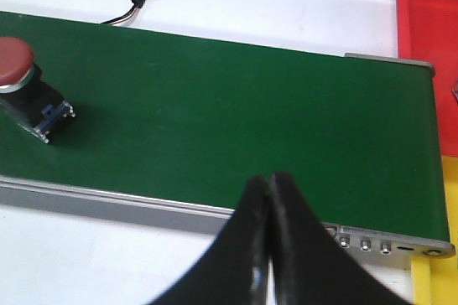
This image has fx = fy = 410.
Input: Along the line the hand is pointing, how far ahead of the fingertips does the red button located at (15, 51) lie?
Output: About 15.4cm.
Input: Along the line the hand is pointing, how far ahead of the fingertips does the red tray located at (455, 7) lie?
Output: About 38.9cm.
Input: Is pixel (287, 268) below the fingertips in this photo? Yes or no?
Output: Yes.
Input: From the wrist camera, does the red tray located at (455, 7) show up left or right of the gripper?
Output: Right, that's it.
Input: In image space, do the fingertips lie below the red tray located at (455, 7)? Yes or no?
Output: Yes.
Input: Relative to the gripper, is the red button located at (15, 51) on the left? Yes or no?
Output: yes
